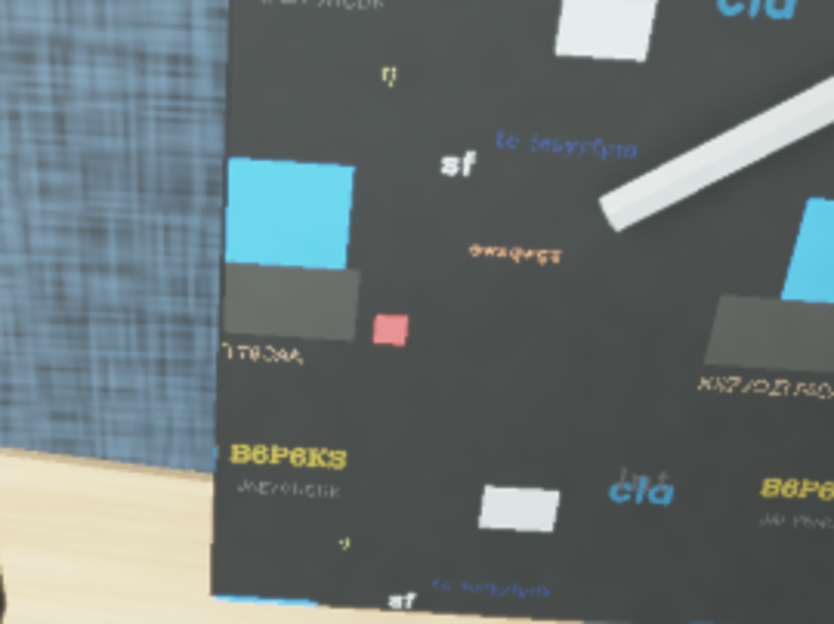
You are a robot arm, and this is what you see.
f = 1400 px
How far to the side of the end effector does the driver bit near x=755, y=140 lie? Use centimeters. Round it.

Something like 5 cm to the right.

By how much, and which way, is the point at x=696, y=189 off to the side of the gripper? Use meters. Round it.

I'd say 0.04 m to the right.

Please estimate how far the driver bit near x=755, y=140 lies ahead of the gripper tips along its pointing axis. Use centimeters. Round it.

The driver bit near x=755, y=140 is 6 cm ahead.

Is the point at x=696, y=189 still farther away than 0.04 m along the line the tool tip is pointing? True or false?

true

